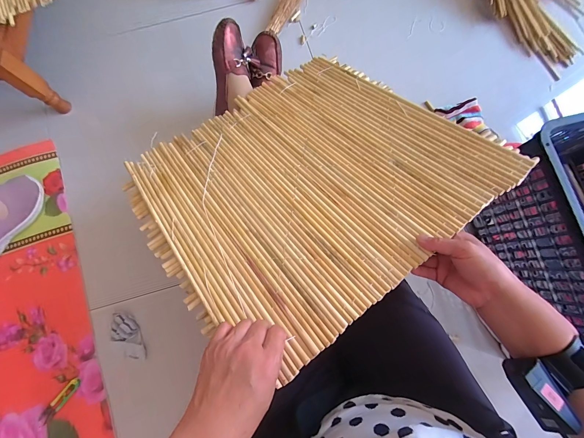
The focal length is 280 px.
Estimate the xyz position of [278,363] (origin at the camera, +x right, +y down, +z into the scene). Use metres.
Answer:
(-0.013, 0.144, 0.273)

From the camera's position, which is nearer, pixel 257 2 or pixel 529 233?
pixel 529 233

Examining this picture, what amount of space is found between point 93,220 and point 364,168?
2.518 ft

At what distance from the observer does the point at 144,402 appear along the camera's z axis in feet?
2.121

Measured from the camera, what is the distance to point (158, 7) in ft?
2.799

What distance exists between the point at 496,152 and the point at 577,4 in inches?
31.45

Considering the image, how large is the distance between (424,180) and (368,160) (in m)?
0.091

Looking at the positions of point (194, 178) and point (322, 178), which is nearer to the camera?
point (322, 178)

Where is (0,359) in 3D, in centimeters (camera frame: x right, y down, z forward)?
(-72.1, 34.8, 68.2)

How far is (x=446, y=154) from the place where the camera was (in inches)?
16.39

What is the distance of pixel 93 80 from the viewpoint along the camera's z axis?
2.770 feet

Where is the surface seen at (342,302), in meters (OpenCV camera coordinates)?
(0.065, 0.107, 0.352)

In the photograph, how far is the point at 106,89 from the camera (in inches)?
34.16

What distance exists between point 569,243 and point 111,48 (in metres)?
1.229

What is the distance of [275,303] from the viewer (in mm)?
370

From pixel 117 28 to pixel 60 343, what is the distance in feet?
2.964

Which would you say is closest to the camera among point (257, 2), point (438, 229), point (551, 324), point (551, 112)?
point (551, 324)

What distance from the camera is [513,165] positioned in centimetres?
37.8

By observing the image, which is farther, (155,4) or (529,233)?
(155,4)

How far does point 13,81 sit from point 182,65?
43.4 centimetres

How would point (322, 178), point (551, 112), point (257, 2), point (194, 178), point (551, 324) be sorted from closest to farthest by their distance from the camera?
point (551, 324) < point (322, 178) < point (194, 178) < point (551, 112) < point (257, 2)

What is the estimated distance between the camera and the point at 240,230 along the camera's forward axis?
43.7cm

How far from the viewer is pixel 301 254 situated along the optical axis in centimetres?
39.6
